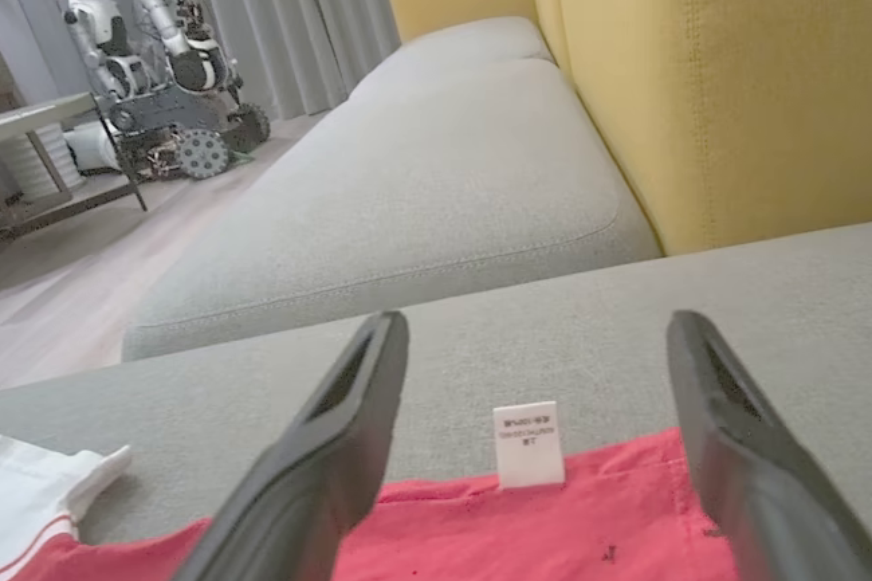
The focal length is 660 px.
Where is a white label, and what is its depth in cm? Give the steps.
Position in the image: (525, 426)
Opposite edges: (523, 405), (533, 484)
Apparent size = √((533 - 523)² + (484 - 405)²) = 80 px
Actual size ≈ 3.5 cm
Distance from the camera = focal length · actual size / apparent size = 660 · 3.5 / 80 = 28.9 cm
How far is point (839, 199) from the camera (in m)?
0.562
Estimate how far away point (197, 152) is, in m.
2.725
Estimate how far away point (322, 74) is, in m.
3.619
